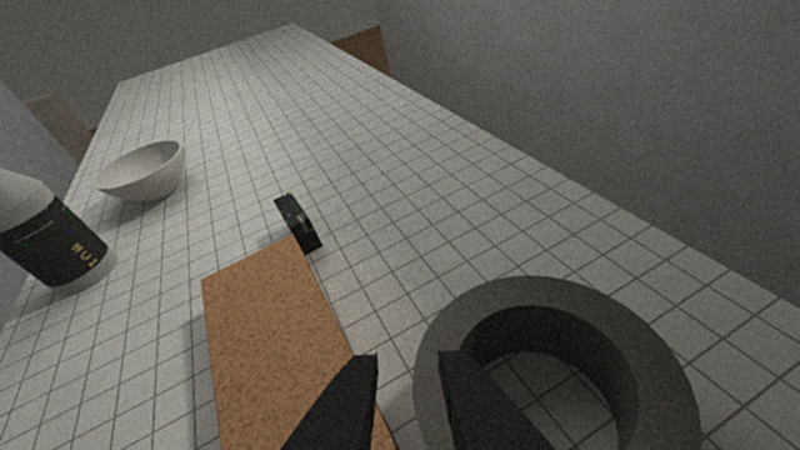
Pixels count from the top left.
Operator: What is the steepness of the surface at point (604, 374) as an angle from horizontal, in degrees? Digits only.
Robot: 90
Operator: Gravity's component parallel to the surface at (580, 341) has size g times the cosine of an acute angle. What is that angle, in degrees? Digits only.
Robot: 0
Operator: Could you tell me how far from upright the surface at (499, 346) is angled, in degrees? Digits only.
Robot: 0
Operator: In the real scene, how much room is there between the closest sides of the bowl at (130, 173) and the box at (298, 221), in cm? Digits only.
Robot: 18
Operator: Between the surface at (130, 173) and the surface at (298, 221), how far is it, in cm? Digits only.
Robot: 32
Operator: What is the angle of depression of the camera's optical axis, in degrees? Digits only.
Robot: 41
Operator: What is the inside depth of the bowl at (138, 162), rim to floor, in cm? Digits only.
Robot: 4
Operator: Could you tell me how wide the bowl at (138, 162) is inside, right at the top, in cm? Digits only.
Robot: 10
